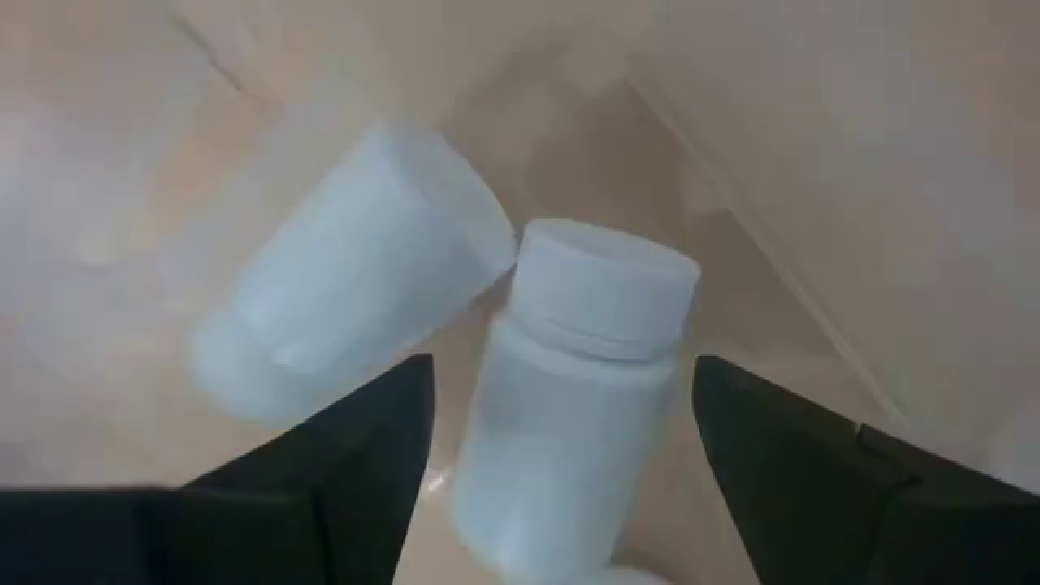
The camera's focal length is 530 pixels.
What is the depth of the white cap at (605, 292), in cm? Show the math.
Physical span ≈ 3.5 cm
Edges: (517, 271), (688, 312)
Apparent span = sqrt((688 - 517)^2 + (312 - 271)^2) = 176 px
Distance from the camera = focal length * physical span / apparent span = 530 * 3.5 / 176 = 10.5 cm
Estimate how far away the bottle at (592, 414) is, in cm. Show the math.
Physical span ≈ 3.9 cm
Edges: (479, 381), (655, 433)
Apparent span = sqrt((655 - 479)^2 + (433 - 381)^2) = 184 px
Distance from the camera = focal length * physical span / apparent span = 530 * 3.9 / 184 = 11.2 cm
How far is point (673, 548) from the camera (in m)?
0.164
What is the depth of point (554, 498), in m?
0.108
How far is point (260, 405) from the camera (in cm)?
12.5
